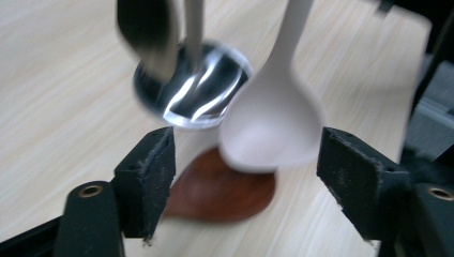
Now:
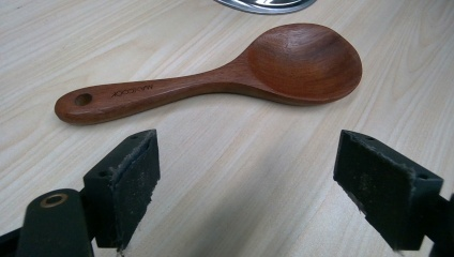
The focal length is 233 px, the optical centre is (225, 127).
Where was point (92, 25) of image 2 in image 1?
[51, 162]
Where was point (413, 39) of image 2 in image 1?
hidden
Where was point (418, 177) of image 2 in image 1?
on the gripper
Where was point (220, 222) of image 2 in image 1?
out of view
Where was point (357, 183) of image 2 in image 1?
on the gripper
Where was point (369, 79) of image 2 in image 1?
[289, 182]
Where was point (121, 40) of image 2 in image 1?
[76, 175]
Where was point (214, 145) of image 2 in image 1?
out of view
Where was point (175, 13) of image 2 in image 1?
[124, 139]
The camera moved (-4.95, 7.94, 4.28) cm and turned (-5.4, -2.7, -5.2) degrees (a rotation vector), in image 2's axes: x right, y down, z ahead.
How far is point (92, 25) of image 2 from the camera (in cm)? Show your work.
Same point in image 1: (51, 162)
Lens distortion: small
Corrected for the turn = (51, 162) rotated by (5.4, 2.7, 5.2) degrees = (67, 124)
Parallax in y = 124 − 25 = 99 px
Pixels from centre = 124 − 127 = -3 px
Depth = (focal length × move down − pixels from centre × move ahead) ÷ parallax = (233 × 7.94 − (-3) × 4.28) ÷ 99 = (1850.02 − (-12.84)) ÷ 99 = 1862.86 ÷ 99 = 18.8 cm
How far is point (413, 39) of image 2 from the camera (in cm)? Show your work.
Same point in image 1: hidden, so can't triangulate
Depth ≈ 22.4 cm
